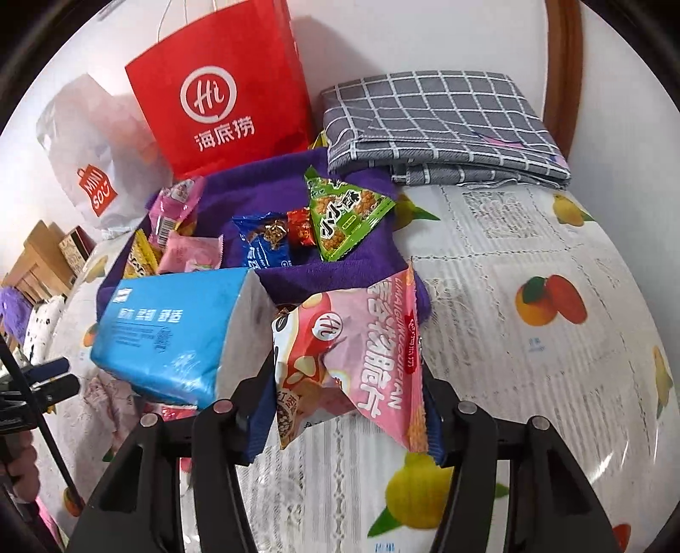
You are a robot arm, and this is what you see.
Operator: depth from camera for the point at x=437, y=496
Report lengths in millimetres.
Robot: 108 millimetres.
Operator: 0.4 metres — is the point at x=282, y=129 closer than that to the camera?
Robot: Yes.
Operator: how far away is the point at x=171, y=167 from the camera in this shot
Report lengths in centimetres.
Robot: 31.1 centimetres.
